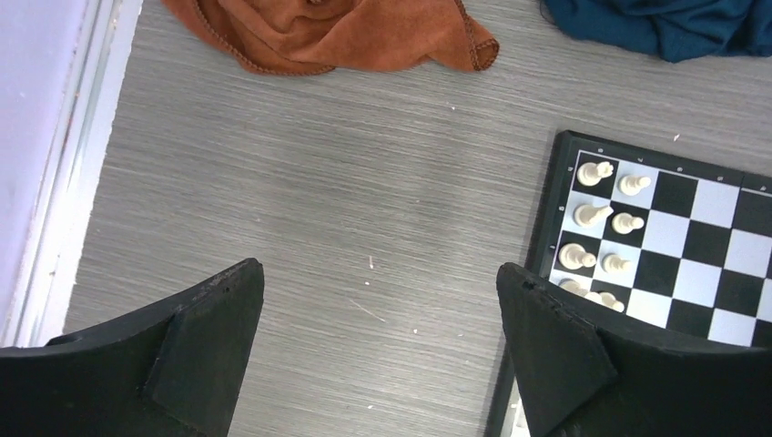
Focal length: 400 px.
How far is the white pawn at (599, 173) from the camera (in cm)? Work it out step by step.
True size: about 2.7 cm
Edge pixels: (577, 175), (612, 172)
Size in the image = sqrt((612 - 577)^2 + (175 - 172)^2) = 35 px
Distance = focal length * true size / size in the image = 400 * 2.7 / 35 = 30.9 cm
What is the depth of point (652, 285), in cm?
30.3
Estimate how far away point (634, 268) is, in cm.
30.4
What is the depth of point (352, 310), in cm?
32.6
